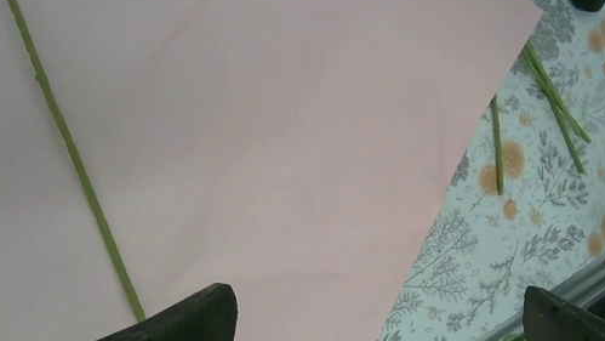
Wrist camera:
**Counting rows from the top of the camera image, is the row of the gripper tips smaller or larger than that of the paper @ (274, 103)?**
The row number is larger for the gripper tips.

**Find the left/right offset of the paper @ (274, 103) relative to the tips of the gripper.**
82mm left, roughly.

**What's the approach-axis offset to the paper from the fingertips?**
236mm along the approach axis.

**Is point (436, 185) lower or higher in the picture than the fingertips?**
Point (436, 185) is higher in the picture.

